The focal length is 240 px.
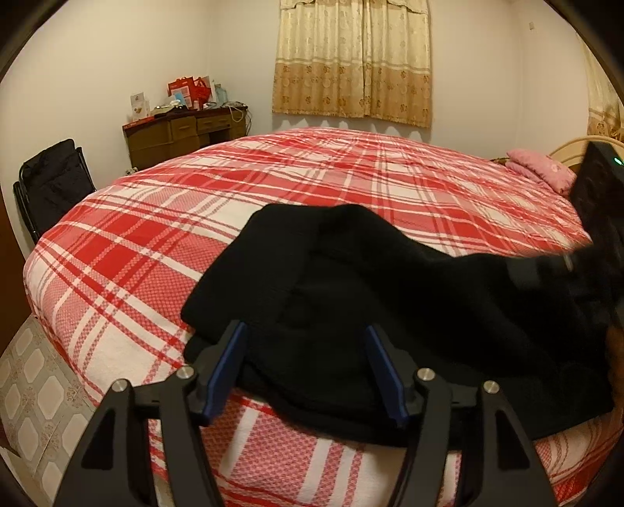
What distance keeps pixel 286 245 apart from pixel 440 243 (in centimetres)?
14.3

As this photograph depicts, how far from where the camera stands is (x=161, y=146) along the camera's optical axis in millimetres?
1369

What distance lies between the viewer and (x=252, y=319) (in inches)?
4.80

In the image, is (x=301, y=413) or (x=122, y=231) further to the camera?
(x=122, y=231)

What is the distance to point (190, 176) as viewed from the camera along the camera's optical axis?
0.946ft

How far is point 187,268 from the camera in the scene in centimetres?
15.0

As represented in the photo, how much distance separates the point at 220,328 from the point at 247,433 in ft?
0.182

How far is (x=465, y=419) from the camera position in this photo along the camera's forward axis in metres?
0.057

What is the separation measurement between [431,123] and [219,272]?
240.7 cm

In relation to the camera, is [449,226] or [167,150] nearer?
[449,226]

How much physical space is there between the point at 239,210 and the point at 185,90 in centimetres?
230.7

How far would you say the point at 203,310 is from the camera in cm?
12.3

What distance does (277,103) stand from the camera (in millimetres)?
1949

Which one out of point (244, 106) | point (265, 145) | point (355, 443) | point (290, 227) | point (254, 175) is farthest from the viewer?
point (244, 106)

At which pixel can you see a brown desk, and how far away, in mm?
[183,133], 1426 mm

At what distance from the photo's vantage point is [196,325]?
117mm

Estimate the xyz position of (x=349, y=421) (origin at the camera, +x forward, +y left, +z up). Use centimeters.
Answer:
(9.0, -2.0, -7.0)

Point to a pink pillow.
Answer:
(542, 172)

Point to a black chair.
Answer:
(55, 183)

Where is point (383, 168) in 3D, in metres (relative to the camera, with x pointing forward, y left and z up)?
(0.416, -0.151, 0.188)
